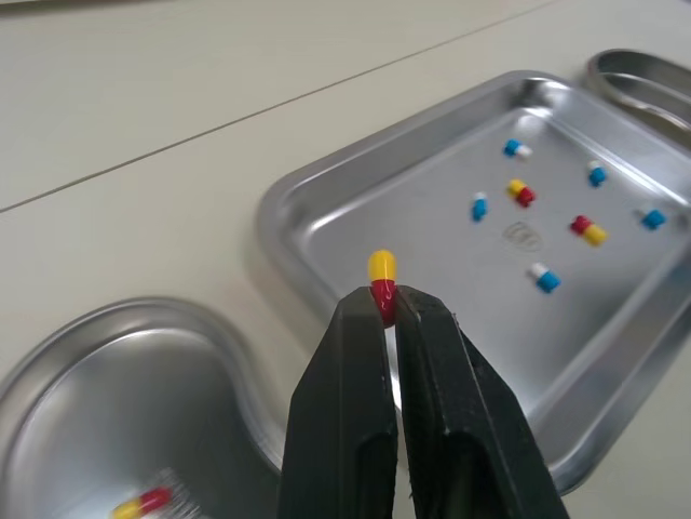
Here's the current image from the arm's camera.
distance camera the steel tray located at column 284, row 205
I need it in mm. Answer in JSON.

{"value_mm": 233}

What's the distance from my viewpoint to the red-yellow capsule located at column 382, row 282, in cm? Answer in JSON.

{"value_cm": 10.2}

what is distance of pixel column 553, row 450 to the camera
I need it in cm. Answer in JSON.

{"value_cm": 18.6}

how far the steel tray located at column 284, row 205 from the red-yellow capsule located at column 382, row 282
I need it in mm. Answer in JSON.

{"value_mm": 142}

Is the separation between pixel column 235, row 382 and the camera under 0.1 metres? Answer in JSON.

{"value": false}

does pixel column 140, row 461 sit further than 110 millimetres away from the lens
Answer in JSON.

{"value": true}

